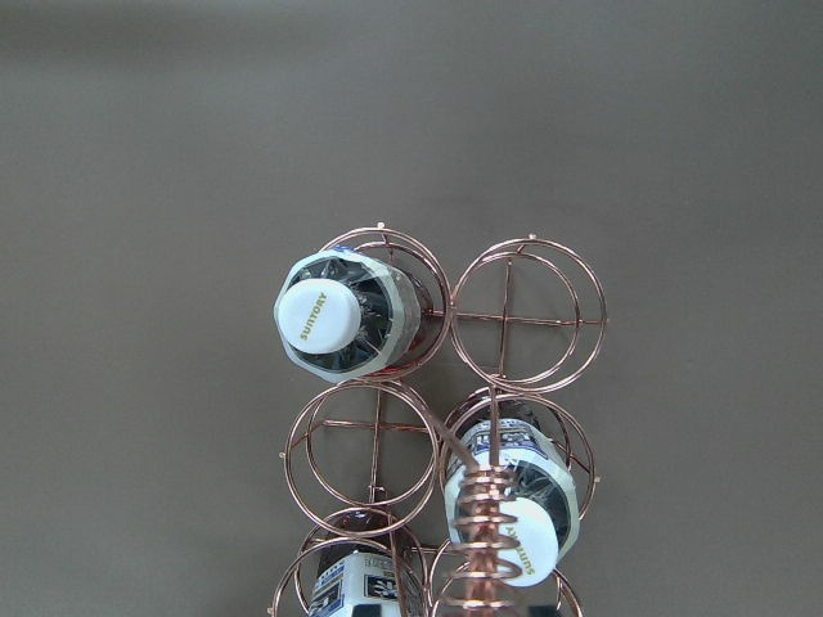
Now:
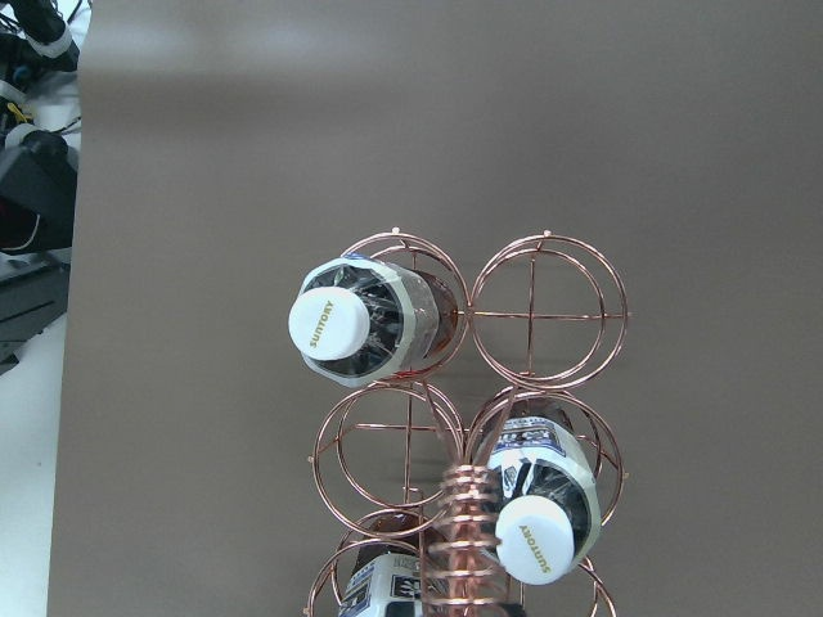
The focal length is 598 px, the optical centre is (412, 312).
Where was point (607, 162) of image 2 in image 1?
[585, 163]
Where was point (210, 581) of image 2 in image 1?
[163, 583]
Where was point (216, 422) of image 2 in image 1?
[177, 416]
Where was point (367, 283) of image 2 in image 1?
moved
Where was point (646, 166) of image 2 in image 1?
[624, 168]
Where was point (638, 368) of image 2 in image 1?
[612, 372]
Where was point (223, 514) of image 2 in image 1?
[179, 513]
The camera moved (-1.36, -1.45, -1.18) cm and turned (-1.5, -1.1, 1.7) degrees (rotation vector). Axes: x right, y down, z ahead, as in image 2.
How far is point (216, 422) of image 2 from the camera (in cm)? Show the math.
In image 1: (177, 416)
Lens distortion: small
Without the rotation = (177, 416) rotated by (1.5, 1.1, -1.7) degrees = (194, 406)
Shift in x = 194 - 216 = -22 px
Pixels from centre = 194 - 412 = -218 px
Depth = (focal length * move right - pixels from centre * move ahead) / shift = (598 * (-1.36) - (-218) * (-1.18)) / (-22) = (-813.28 - 257.24) / (-22) = -1070.52 / (-22) = 48.7 cm
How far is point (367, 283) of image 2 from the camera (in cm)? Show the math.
In image 1: it moved, so can't triangulate
Depth ≈ 26.9 cm
